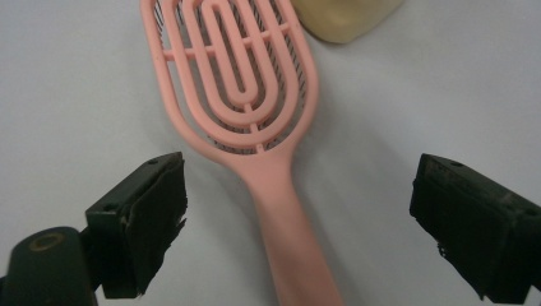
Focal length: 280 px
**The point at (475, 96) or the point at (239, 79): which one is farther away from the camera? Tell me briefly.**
It would be the point at (475, 96).

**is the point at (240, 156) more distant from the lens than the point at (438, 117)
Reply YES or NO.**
NO

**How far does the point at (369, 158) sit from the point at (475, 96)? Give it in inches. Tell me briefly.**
Approximately 3.3 in.

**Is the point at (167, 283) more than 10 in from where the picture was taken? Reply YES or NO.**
NO

